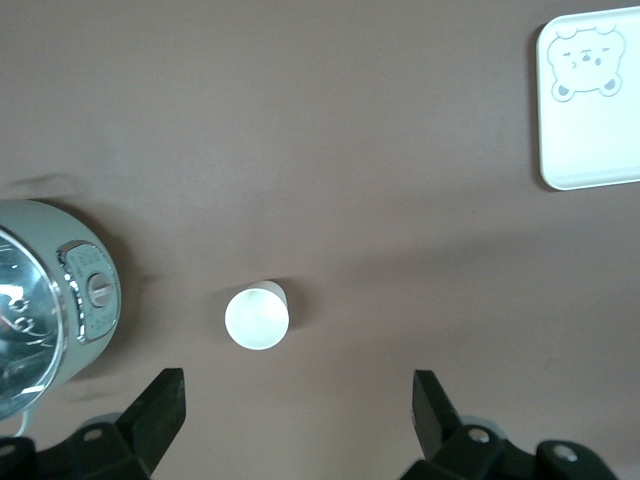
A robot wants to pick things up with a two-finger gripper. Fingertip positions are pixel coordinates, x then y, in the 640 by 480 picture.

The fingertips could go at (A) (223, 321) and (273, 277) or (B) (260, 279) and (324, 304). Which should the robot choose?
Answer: A

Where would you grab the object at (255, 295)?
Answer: [[228, 297], [292, 325]]

